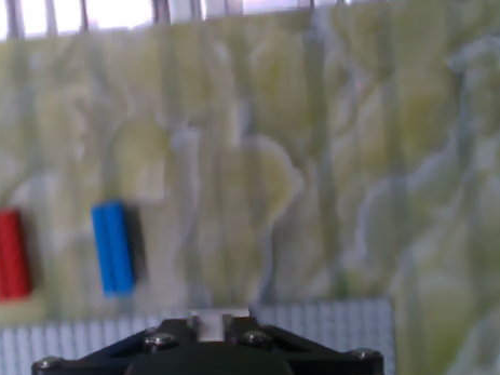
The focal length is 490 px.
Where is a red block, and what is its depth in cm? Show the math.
Location: (5, 246)
Opposite edges: (1, 209), (15, 299)
Span in the image = √((15 − 1)² + (299 − 209)²) = 91 px
True span ≈ 4.8 cm
Depth = focal length × true span / span in the image = 490 × 4.8 / 91 = 25.8 cm
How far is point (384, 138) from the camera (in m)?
0.274
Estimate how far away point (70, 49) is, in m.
0.269
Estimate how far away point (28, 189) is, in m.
0.272
